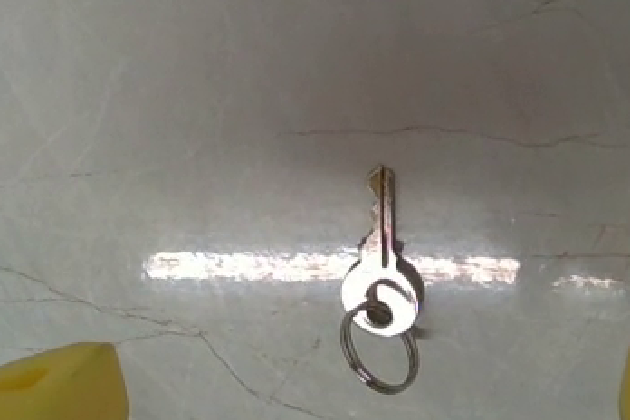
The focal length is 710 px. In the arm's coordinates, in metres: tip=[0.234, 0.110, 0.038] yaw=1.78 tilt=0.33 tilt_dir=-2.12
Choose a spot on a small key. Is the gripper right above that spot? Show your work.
Small key: pixel (381, 277)
Going straight down, the gripper lands at: (411, 279)
Offset right in the picture ≈ -0.005 m
Offset up in the picture ≈ 0.000 m
Picture right, in the arm's axes = (cos(yaw), sin(yaw)) = (cos(1.78), sin(1.78)) = (-0.208, 0.978)
Picture up, in the arm's axes = (-sin(yaw), cos(yaw)) = (-0.978, -0.208)
Move = offset right × picture right + offset up × picture up = -0.005 × (-0.208, 0.978) + 0.000 × (-0.978, -0.208) = (0.001, -0.005) m
New position = tip + move = (0.234, 0.110) + (0.001, -0.005) = (0.235, 0.105) m
Length of the move = √(0.001² + (-0.005)²) = 0.005 m
Lined up (within 0.02 m)? 0.005 < 0.02, so yes
